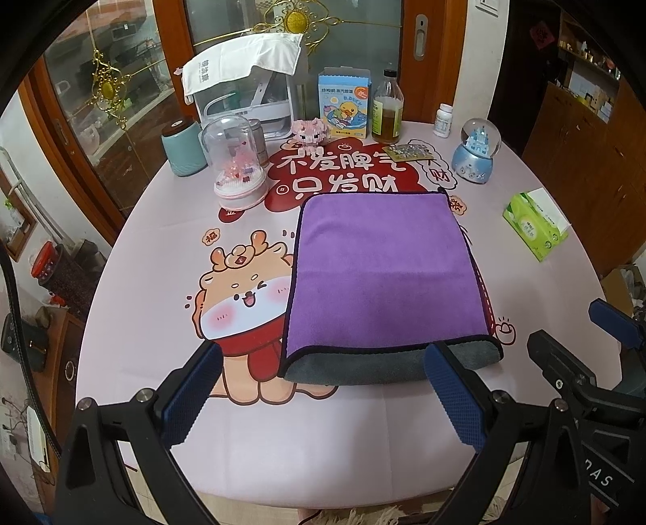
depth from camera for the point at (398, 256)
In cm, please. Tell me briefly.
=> Roughly 36.5 cm.
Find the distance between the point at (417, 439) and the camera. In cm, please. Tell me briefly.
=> About 23.1 cm from the camera.
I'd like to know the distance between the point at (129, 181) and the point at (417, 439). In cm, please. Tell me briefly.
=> Roughly 169.9 cm.
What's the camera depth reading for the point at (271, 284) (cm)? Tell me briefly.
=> Approximately 35.5 cm.
